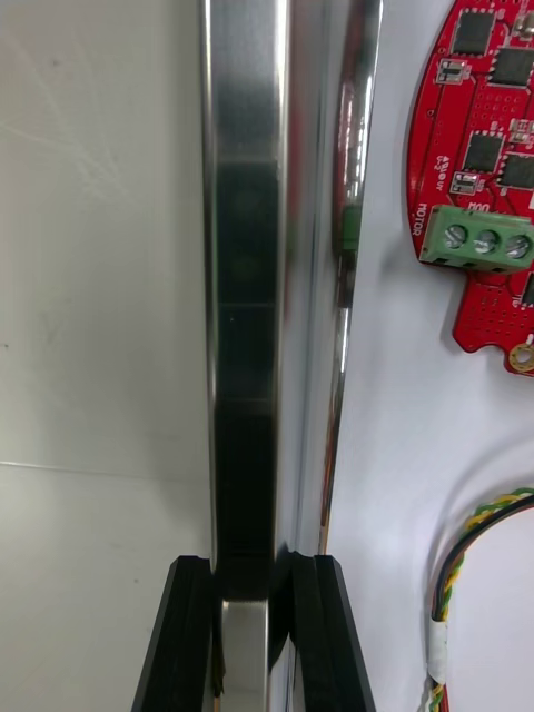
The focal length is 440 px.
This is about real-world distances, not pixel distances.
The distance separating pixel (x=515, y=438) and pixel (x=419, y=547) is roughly 0.036 m.
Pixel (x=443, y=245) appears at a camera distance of 0.072 m.
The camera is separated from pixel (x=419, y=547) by 0.109 m.
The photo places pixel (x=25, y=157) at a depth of 0.085 m.
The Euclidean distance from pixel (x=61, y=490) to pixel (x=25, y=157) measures 0.078 m.
